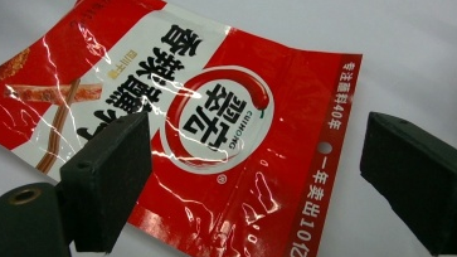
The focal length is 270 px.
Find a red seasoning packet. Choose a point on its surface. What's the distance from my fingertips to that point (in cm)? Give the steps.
Where the fingertips would meet: pixel (254, 124), depth ~ 11.2 cm
Red seasoning packet: pixel (244, 98), depth ~ 17.9 cm
Ahead = object depth - fingertip depth = 17.9 - 11.2 = 6.7 cm
Right of the fingertips ~ -0.1 cm
Down from the fingertips ~ -1.2 cm
Straight-line distance = sqrt(ahead**2 + right**2 + down**2) = sqrt(6.7**2 + (-0.1)**2 + (-1.2)**2) = 6.8 cm
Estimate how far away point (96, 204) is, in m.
0.061
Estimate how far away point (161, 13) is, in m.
0.213
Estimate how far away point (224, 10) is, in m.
0.232
